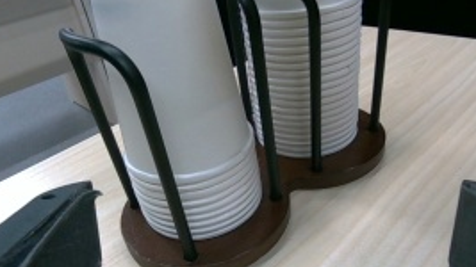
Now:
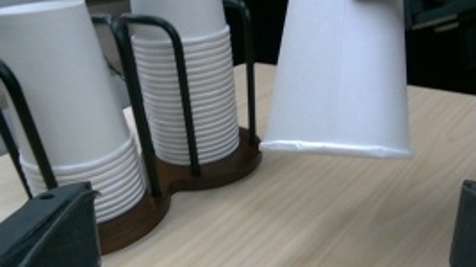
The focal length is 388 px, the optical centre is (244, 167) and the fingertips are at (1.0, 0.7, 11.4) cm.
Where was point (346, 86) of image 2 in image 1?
out of view
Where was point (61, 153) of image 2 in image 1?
[183, 160]
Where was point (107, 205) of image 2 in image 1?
[226, 217]
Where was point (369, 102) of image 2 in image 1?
out of view
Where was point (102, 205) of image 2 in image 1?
[220, 217]
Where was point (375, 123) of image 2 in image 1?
out of view
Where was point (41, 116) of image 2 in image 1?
[163, 117]
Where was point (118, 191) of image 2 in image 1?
[239, 199]
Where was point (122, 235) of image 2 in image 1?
[247, 253]
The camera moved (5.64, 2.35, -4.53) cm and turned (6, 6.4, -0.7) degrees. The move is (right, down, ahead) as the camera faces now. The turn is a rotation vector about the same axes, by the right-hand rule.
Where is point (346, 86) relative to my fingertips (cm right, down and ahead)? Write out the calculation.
In image 1: out of view, so can't triangulate
Depth by eye ≈ 16.6 cm
Right of the camera = (x - centre x) * depth / focal length = (346 - 244) * 16.6 / 388 = 4.4 cm
Down from the camera = (y - centre y) * depth / focal length = (86 - 167) * 16.6 / 388 = -3.5 cm
Offset = (right, down, depth) - fingertips = (4.4, -3.5, 16.6) - (1.0, 0.7, 11.4) = (3.4, -4.2, 5.2) cm
Between the fingers? no
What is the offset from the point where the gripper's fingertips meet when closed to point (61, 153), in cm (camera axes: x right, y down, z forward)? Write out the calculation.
In image 1: (183, 160)
Lens distortion: small
Without the rotation = (183, 160) rotated by (-6, -6.4, 0.7) degrees = (137, 200)
Disparity in x = 137 - 61 = 76 px
Pixels from centre = 137 - 244 = -107 px
Depth = (focal length * move right - pixels from centre * move ahead) / disparity = (388 * 5.64 - (-107) * (-4.53)) / 76 = (2188.32 - 484.71) / 76 = 1703.61 / 76 = 22.4 cm
Right of the camera = (x - centre x) * depth / focal length = (61 - 244) * 22.4 / 388 = -10.6 cm
Down from the camera = (y - centre y) * depth / focal length = (153 - 167) * 22.4 / 388 = -0.8 cm
Offset = (right, down, depth) - fingertips = (-10.6, -0.8, 22.4) - (1.0, 0.7, 11.4) = (-11.6, -1.5, 11.0) cm
Between the fingers? no
